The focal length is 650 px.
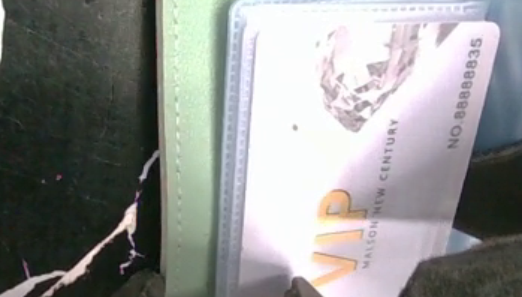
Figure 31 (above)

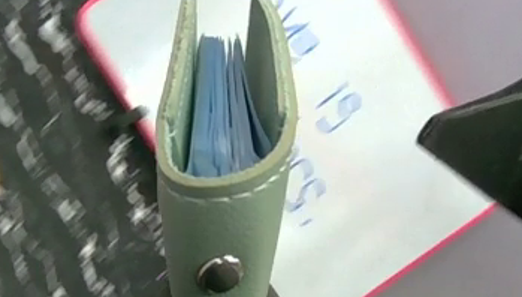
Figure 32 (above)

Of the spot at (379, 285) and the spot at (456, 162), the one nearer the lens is the spot at (456, 162).
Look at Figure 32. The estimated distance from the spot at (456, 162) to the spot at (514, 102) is 3 centimetres.
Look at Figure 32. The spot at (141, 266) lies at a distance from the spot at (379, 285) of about 26 centimetres.
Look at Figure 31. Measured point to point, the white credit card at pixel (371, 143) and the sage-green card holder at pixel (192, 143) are 4 centimetres apart.
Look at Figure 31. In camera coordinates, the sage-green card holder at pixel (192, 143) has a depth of 13 centimetres.
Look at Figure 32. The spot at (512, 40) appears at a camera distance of 73 centimetres.
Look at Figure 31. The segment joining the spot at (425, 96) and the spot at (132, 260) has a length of 7 centimetres.
